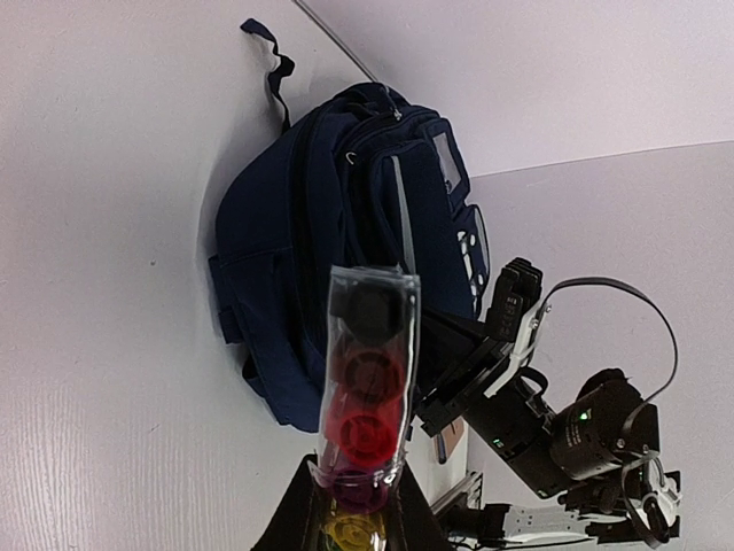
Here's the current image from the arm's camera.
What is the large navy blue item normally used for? Carrying personal belongings
What's the range from the camera to the point seen at <367, 367>? Answer in centimeters. Answer in JSON. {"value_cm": 6.9}
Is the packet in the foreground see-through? Yes, it is transparent.
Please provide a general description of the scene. A navy blue backpack rests on a pale surface. In front of it, a gripper at the bottom of the view holds a clear packet containing round items in black, red, purple and yellow. A black robotic arm with visible cables extends in from the right.
